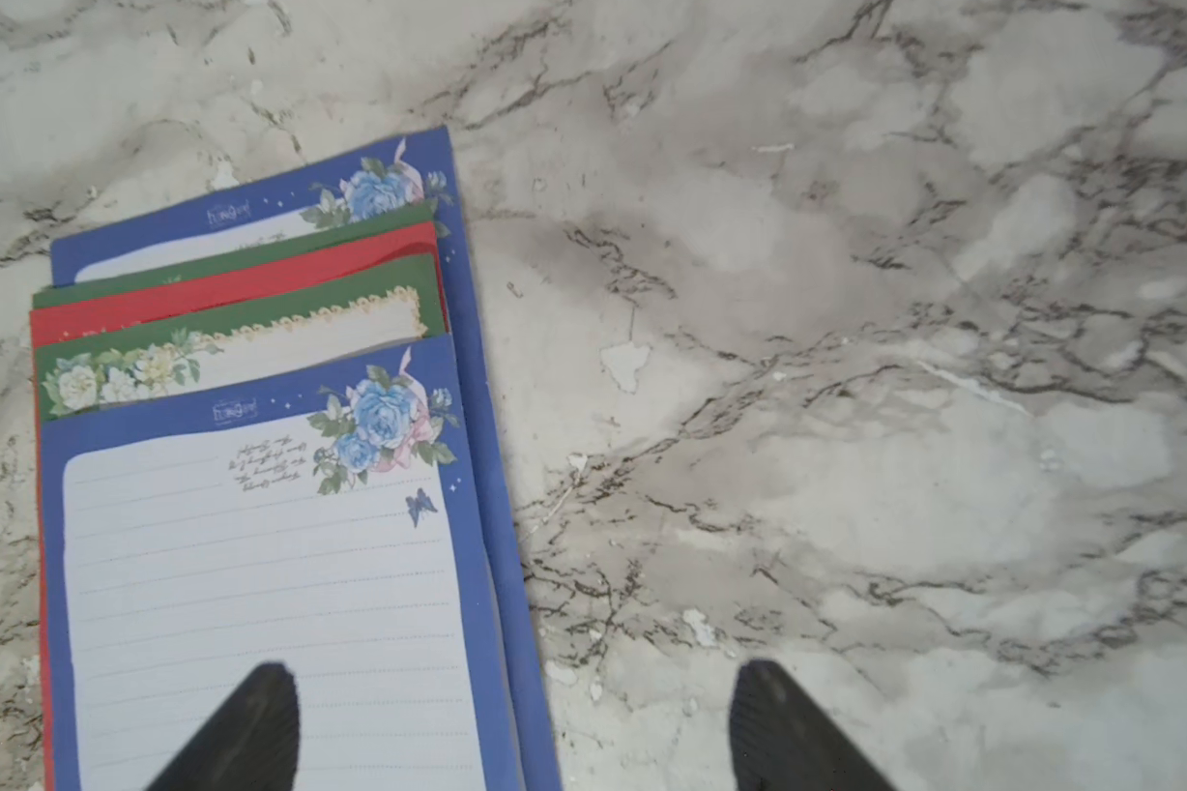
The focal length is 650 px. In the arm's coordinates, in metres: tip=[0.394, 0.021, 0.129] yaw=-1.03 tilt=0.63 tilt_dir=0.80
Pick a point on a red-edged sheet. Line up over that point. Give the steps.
Red-edged sheet: pixel (129, 308)
Where the gripper would land: (568, 556)
Error right in the image ~ -0.170 m
Error up in the image ~ 0.081 m
Image right, in the arm's axes = (cos(yaw), sin(yaw)) = (cos(-1.03), sin(-1.03)) = (0.515, -0.857)
Image up, in the arm's axes = (-sin(yaw), cos(yaw)) = (0.857, 0.515)
Move = error right * image right + error up * image up = -0.170 * (0.515, -0.857) + 0.081 * (0.857, 0.515) = (-0.018, 0.187) m
Goal = tip + move = (0.394, 0.021) + (-0.018, 0.187) = (0.376, 0.208) m
Distance to move = sqrt((-0.018)**2 + 0.187**2) = 0.188 m
Already lined up (within 0.02 m)? 0.188 >= 0.02, so no
